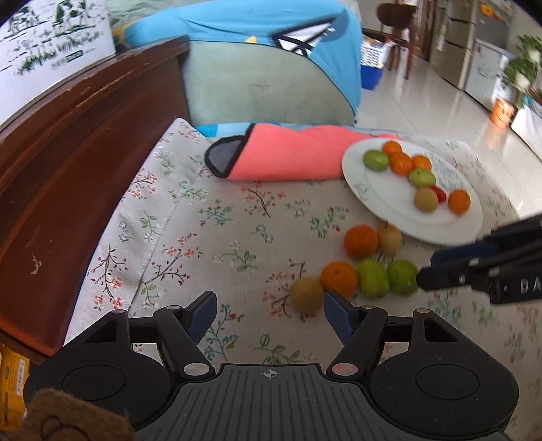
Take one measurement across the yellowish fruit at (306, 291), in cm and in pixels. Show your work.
Actual span ≈ 2.9 cm
Edges: (306, 277), (306, 314)
Span in pixels = 314 − 277 = 37 px
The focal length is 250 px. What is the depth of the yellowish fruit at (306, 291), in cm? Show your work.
Depth = focal length × actual span ÷ span in pixels = 250 × 2.9 ÷ 37 = 19.6 cm
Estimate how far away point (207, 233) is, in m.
0.253
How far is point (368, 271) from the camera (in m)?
0.194
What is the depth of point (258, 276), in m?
0.219
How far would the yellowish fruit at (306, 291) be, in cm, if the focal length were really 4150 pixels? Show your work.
Depth = focal length × actual span ÷ span in pixels = 4150 × 2.9 ÷ 37 = 325.3 cm
